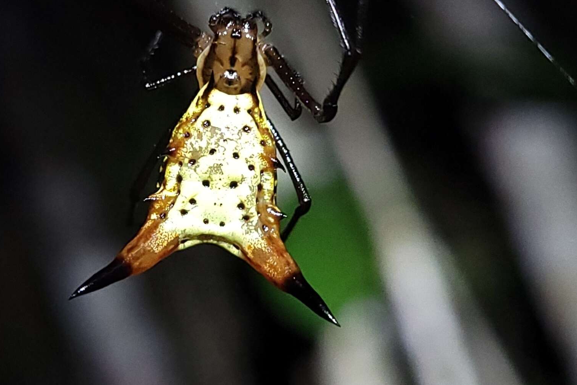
### What's the depth to the blurred green leaf? I need it in cm.
6.0 cm.

